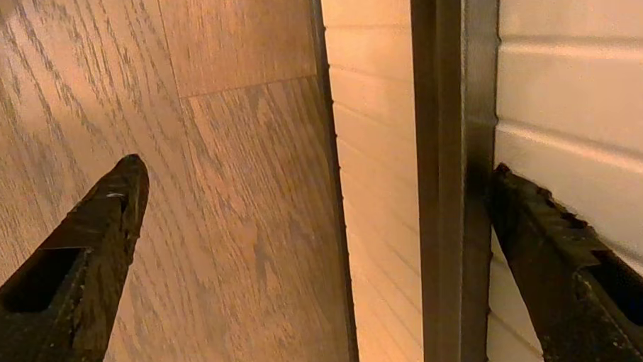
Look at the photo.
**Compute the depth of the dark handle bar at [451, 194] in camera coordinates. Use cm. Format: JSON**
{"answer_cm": 12.7}

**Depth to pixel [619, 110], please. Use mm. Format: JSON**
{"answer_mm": 94}

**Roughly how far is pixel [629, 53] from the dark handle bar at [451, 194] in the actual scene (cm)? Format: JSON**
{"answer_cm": 5.0}

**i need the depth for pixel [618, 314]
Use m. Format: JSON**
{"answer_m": 0.080}

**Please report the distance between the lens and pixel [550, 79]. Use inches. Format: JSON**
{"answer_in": 4.3}

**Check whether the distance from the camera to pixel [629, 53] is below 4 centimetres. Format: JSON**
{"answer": false}

